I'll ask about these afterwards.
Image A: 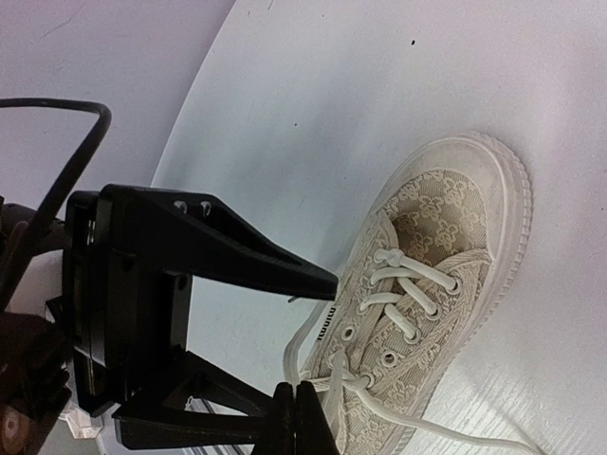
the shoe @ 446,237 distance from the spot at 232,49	47.2 centimetres.
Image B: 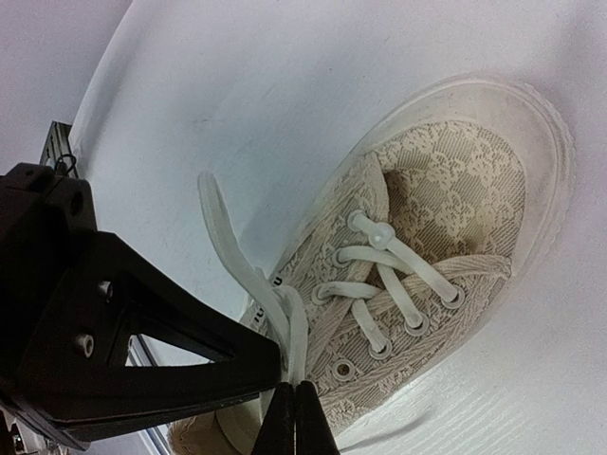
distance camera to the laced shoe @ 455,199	11.7 centimetres.
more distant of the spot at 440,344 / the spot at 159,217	The spot at 159,217.
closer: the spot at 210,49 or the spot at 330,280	The spot at 330,280.
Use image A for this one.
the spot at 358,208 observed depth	25.7 centimetres.
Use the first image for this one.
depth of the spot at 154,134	57.3 centimetres.
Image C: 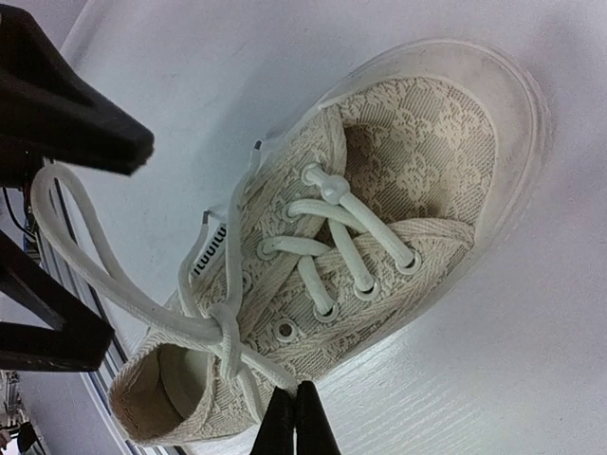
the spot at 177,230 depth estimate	22.3 centimetres.
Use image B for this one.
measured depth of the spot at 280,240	20.7 centimetres.
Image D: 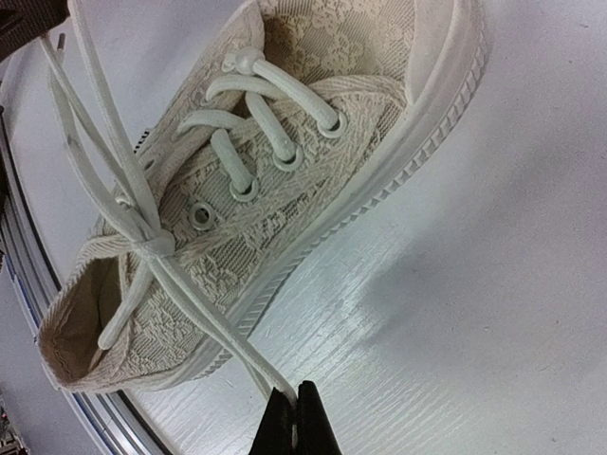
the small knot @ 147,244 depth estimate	9.0 centimetres.
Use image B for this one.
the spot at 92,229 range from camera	10.2 centimetres.
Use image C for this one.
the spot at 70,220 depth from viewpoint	31.5 centimetres.
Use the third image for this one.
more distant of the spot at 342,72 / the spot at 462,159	The spot at 342,72.
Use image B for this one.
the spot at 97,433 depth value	8.0 centimetres.
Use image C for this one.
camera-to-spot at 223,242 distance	12.6 centimetres.
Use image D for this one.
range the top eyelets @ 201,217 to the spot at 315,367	9.8 centimetres.
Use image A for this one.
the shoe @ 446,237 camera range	16.3 centimetres.
